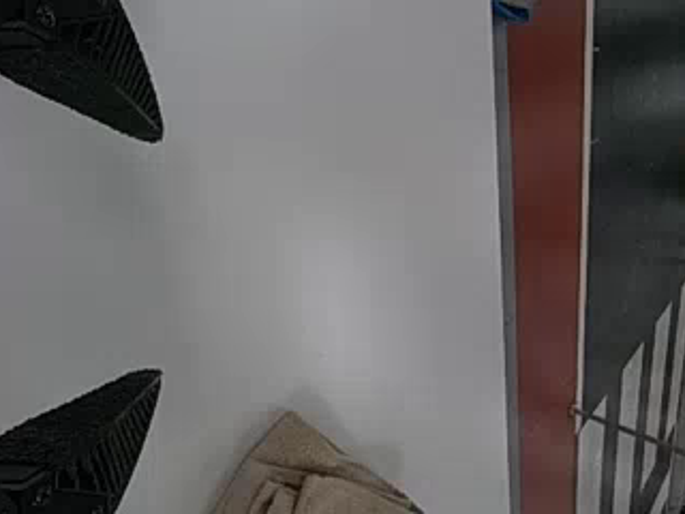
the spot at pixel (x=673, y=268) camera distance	15.2 feet
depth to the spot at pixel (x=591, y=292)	10.1 feet
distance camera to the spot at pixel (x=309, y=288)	1.1 feet
